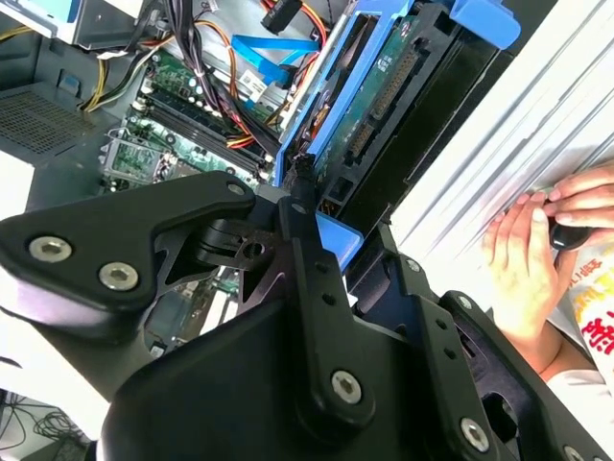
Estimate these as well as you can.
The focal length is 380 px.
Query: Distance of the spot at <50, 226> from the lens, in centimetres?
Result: Somewhere near 6.8 cm.
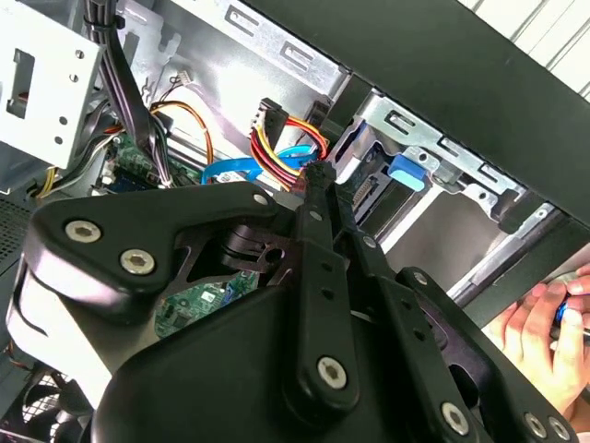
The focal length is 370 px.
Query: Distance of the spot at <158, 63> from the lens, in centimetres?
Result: Somewhere near 23.7 cm.
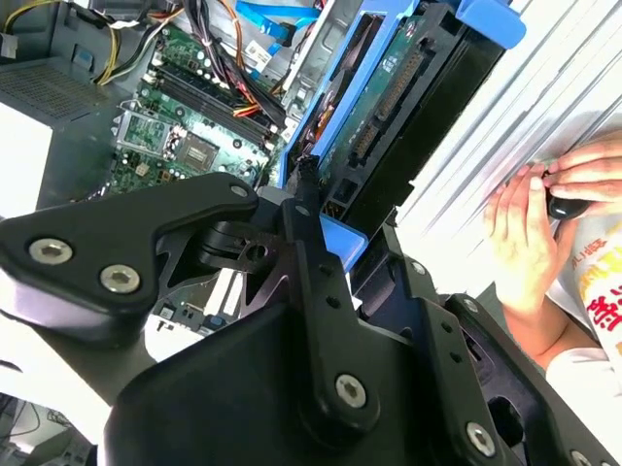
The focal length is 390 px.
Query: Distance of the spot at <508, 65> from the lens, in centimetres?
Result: Somewhere near 42.0 cm.
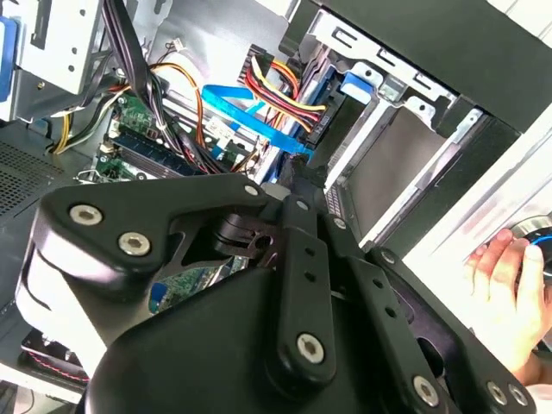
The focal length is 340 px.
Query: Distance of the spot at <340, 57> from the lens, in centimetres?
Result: Somewhere near 18.1 cm.
